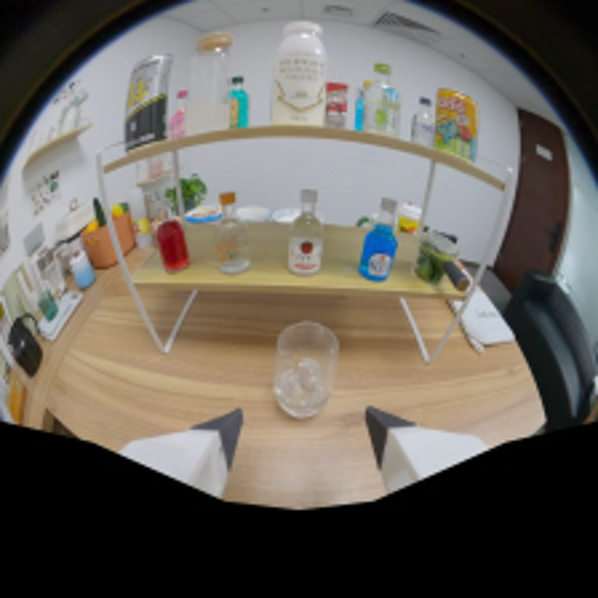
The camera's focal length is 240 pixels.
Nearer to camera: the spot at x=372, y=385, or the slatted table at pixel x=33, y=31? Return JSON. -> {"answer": null}
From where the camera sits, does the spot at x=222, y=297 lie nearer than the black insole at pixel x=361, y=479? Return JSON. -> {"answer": null}
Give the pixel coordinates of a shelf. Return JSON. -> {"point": [268, 276]}
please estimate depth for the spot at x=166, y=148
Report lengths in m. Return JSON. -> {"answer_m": 0.159}
